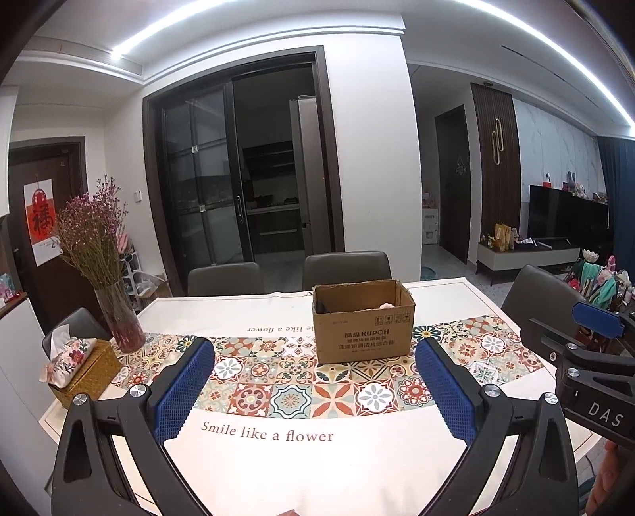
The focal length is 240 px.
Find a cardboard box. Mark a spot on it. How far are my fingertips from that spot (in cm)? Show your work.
Where the fingertips would meet: pixel (314, 333), depth ~ 13.1 cm
Cardboard box: pixel (351, 332), depth ~ 53.4 cm
Ahead = object depth - fingertip depth = 53.4 - 13.1 = 40.3 cm
Right of the fingertips ~ 8.4 cm
Down from the fingertips ~ 10.6 cm
Straight-line distance = sqrt(ahead**2 + right**2 + down**2) = sqrt(40.3**2 + 8.4**2 + 10.6**2) = 42.5 cm
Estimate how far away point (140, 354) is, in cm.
62.6
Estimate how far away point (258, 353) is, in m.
0.64
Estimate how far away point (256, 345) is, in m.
0.67
